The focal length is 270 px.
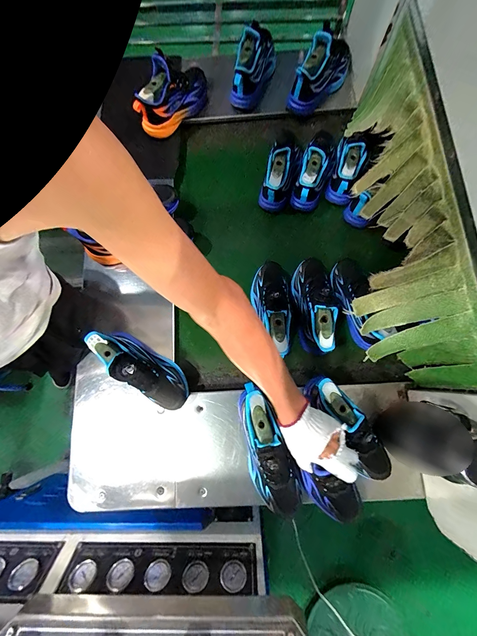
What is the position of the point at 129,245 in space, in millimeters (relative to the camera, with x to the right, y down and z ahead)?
(-102, -68, 250)

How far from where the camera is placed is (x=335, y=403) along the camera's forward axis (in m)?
0.509

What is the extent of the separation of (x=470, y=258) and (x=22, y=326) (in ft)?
2.428

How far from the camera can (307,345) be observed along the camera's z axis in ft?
2.133

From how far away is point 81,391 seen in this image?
636 millimetres

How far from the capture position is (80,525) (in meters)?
0.659

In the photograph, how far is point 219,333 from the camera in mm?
400

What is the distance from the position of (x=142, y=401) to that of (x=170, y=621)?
1.220 ft

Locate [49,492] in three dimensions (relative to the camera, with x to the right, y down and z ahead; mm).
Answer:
(-588, 542, 833)

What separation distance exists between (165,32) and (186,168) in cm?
76.0

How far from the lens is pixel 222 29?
1.070 meters

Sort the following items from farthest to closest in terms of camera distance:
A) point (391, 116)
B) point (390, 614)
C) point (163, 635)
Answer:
point (390, 614)
point (391, 116)
point (163, 635)

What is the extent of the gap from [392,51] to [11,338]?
3.195ft

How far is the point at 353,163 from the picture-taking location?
2.116ft

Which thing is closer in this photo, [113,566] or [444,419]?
[444,419]

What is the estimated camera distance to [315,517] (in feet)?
4.164

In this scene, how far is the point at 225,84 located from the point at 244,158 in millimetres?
535

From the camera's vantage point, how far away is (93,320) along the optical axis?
62.5cm

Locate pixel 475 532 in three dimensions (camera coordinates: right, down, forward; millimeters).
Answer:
(386, 349, 436)

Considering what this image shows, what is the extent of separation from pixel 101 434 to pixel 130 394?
0.363 ft

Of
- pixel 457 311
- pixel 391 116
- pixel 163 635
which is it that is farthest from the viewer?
pixel 391 116

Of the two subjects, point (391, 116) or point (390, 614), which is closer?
point (391, 116)

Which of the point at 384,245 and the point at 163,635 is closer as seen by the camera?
the point at 163,635
